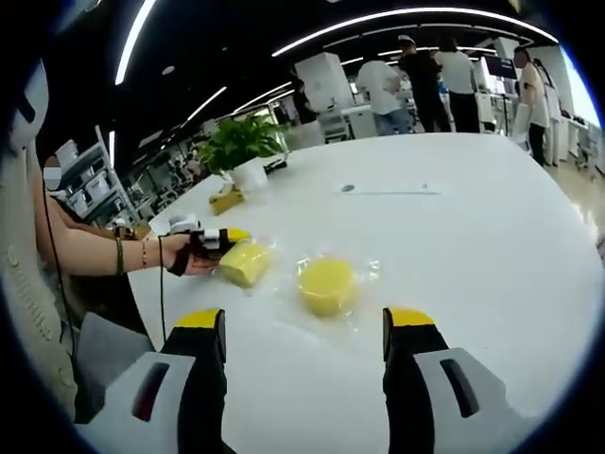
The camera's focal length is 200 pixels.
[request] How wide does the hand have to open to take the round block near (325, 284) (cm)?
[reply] Roughly 7.4 centimeters.
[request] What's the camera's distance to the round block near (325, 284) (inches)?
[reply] Roughly 9.9 inches from the viewpoint.
